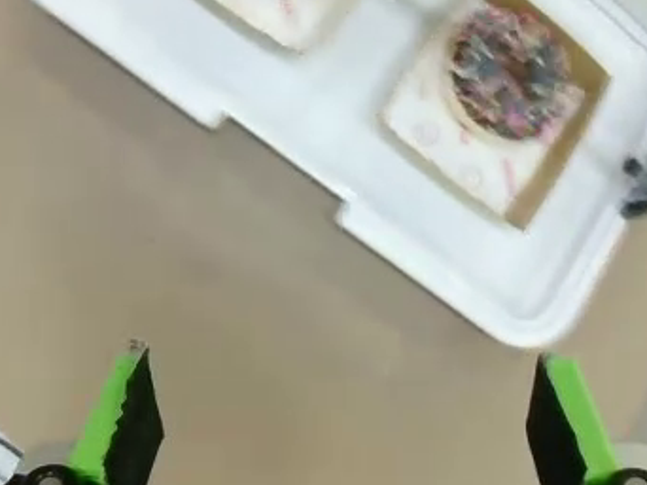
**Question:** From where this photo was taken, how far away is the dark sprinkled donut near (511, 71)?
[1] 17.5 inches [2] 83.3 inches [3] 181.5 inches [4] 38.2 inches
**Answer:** 1

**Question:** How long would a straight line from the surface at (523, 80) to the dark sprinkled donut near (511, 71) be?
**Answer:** 0.4 inches

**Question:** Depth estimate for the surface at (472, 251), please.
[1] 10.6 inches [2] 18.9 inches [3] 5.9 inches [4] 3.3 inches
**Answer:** 2

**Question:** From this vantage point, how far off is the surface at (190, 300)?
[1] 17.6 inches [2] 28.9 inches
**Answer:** 1

